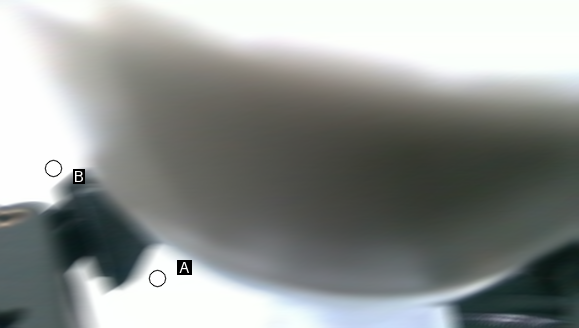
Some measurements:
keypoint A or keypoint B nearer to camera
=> Keypoint A, by the look of it.
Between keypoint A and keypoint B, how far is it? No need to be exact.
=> 0.11 m
